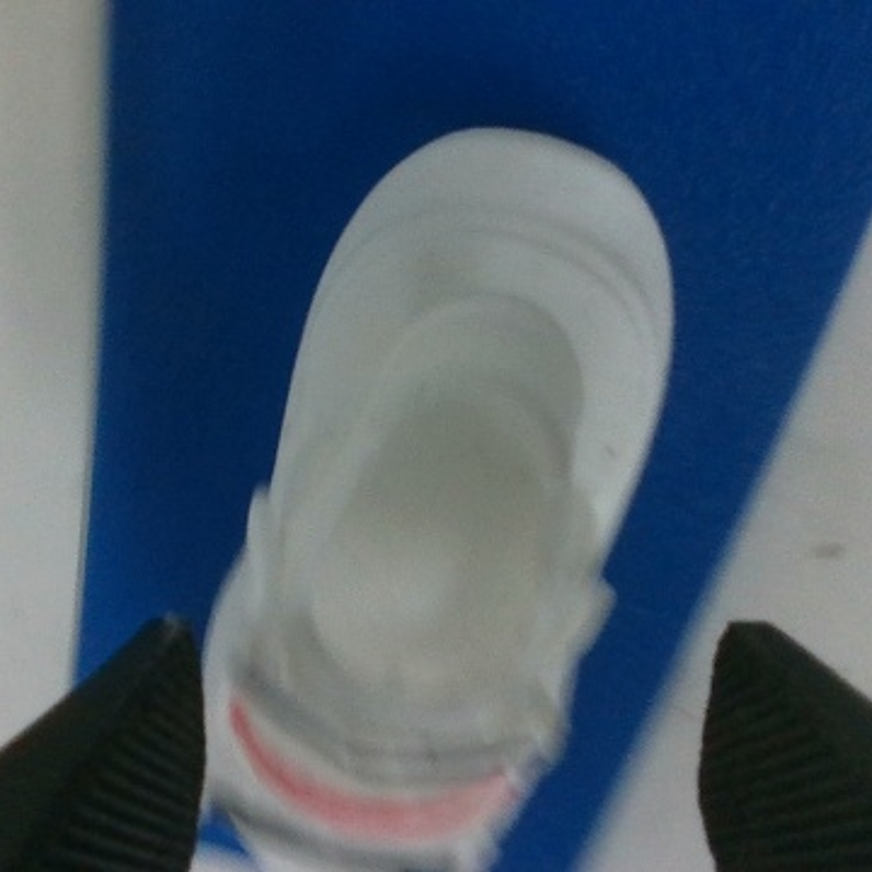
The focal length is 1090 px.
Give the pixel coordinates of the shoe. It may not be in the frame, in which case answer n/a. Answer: <442, 582>
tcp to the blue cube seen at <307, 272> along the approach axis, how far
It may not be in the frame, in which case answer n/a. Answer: n/a
